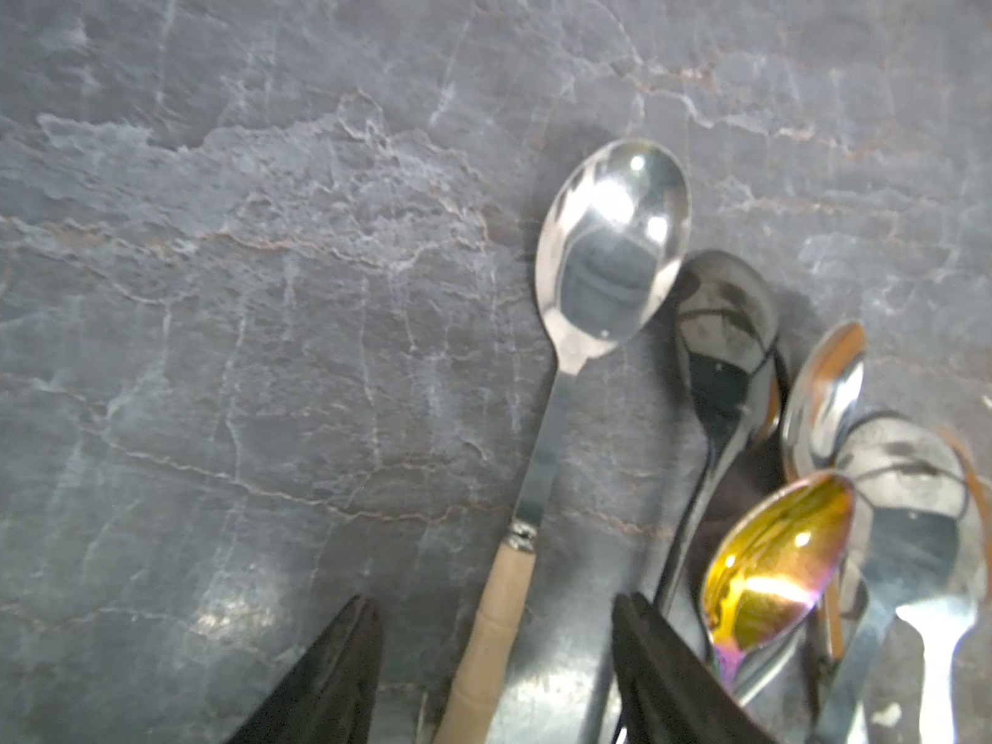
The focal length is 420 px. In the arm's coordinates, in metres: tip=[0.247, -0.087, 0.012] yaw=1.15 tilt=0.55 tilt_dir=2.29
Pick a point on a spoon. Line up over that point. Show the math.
Spoon: pixel (551, 424)
Where the gripper would land: (488, 597)
Offset right in the image ≈ 0.017 m
Offset up in the image ≈ 0.040 m
Image right, in the arm's axes = (cos(yaw), sin(yaw)) = (cos(1.15), sin(1.15)) = (0.408, 0.913)
Image up, in the arm's axes = (-sin(yaw), cos(yaw)) = (-0.913, 0.408)
Move = offset right × image right + offset up × image up = 0.017 × (0.408, 0.913) + 0.040 × (-0.913, 0.408) = (-0.030, 0.032) m
Goal = tip + move = (0.247, -0.087) + (-0.030, 0.032) = (0.217, -0.055) m
Length of the move = √((-0.030)² + 0.032²) = 0.044 m
Lined up before the move (within 0.02 m)? 0.044 ≥ 0.02, so no
